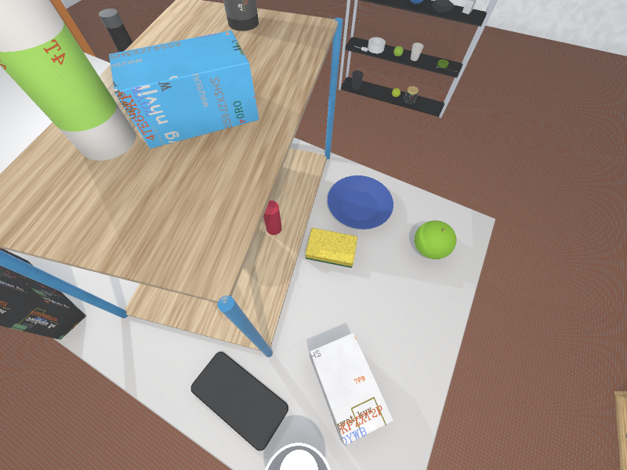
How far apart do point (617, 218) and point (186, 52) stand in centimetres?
243.6

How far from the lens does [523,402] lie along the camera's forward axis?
1.268 meters

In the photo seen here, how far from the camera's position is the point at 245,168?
317 millimetres

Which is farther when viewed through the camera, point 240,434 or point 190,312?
point 190,312

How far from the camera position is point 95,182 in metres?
0.305

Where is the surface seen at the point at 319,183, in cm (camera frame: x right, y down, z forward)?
(1.4, -12.4, 70.5)

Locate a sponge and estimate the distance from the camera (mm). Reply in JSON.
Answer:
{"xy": [331, 247], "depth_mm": 595}

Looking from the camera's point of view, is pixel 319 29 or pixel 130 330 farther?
pixel 130 330

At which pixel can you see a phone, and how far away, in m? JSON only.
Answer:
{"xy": [240, 400], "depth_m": 0.474}

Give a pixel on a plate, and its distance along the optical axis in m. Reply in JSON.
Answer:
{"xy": [360, 202], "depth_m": 0.678}

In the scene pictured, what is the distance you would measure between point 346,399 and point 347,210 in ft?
1.257

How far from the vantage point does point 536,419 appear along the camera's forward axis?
1.237 metres

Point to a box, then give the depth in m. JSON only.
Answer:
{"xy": [185, 88], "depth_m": 0.290}

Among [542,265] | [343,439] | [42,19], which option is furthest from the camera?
[542,265]

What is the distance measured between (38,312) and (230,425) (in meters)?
0.351

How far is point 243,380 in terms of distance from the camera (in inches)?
19.25

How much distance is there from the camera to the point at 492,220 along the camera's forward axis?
0.665 metres

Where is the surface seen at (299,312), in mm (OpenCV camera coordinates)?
(-28, 149, 554)

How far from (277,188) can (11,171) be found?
0.449 m

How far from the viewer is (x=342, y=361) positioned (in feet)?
1.480

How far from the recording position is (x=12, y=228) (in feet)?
0.906
